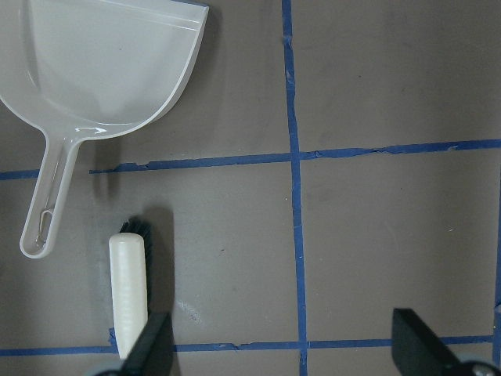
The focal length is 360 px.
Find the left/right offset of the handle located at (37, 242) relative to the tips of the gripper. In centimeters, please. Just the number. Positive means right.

-23.3

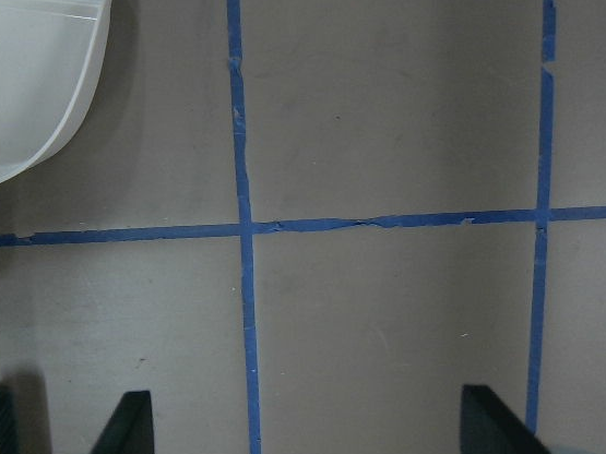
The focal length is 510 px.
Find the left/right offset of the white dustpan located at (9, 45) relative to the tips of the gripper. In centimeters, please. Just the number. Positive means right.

-21.1

